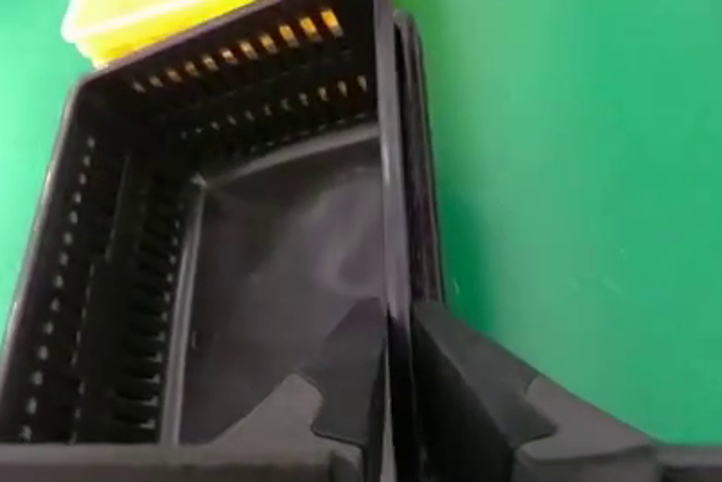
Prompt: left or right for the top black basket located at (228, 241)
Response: Left, that's it.

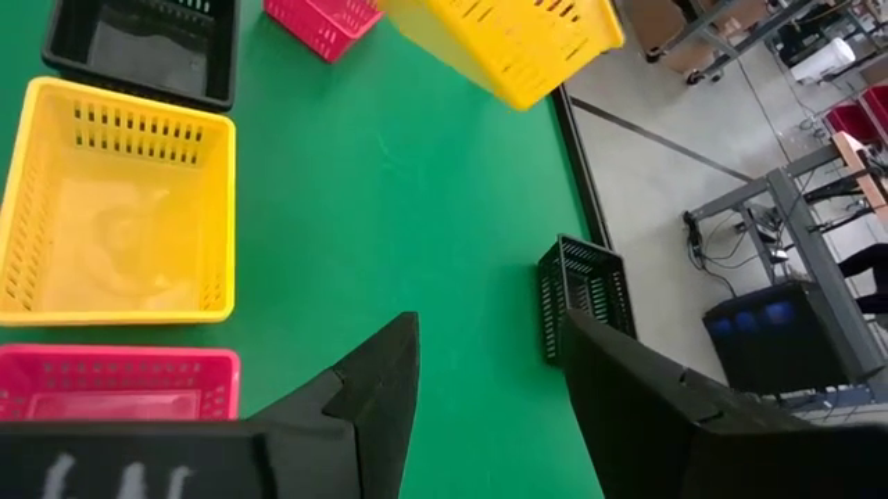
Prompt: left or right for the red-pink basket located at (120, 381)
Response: Left, that's it.

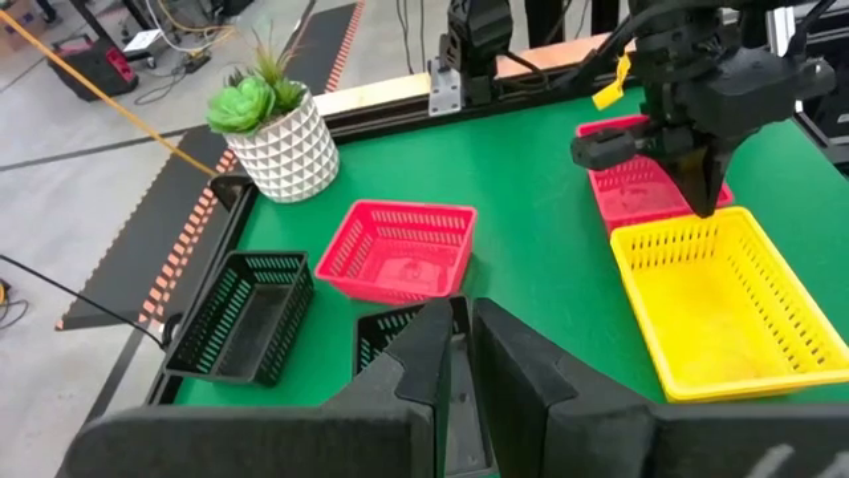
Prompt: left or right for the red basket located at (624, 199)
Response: Right, that's it.

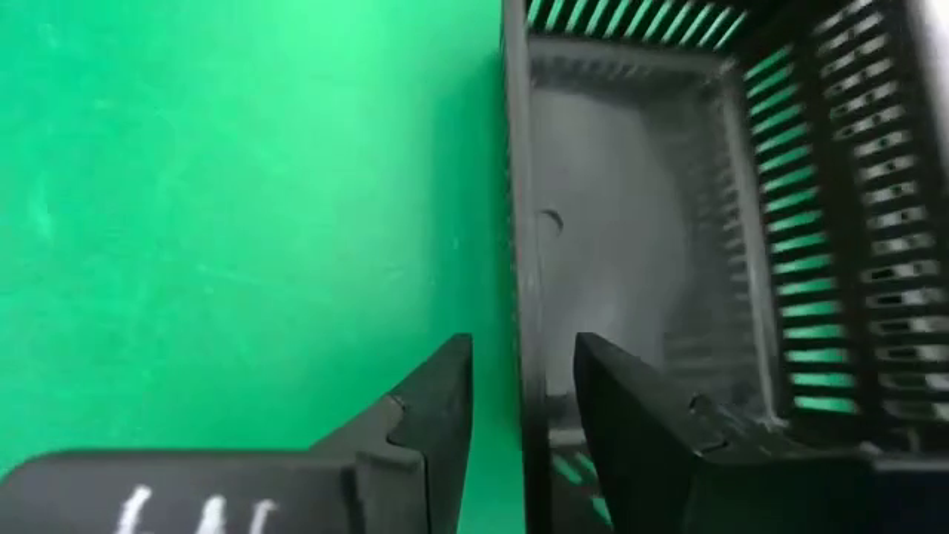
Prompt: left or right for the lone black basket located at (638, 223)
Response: Right, that's it.

